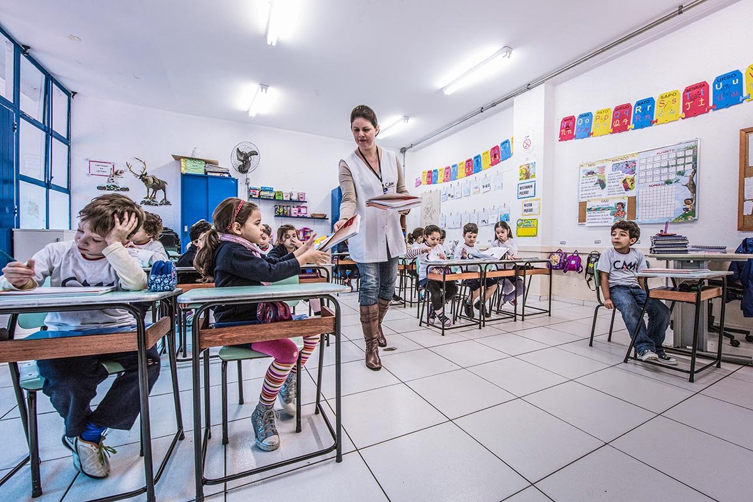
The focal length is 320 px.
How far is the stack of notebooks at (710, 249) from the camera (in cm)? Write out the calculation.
Edge pixels: (688, 248), (727, 250)
Actual size ≈ 33.7 cm
Apparent size = √((727 - 688)² + (250 - 248)²) = 39 px
Depth = focal length · actual size / apparent size = 320 · 33.7 / 39 = 276.5 cm
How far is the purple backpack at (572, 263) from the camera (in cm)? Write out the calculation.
Edge pixels: (575, 250), (575, 272)
Actual size ≈ 27.6 cm
Apparent size = 272 - 250 = 22 px
Depth = focal length · actual size / apparent size = 320 · 27.6 / 22 = 401.5 cm
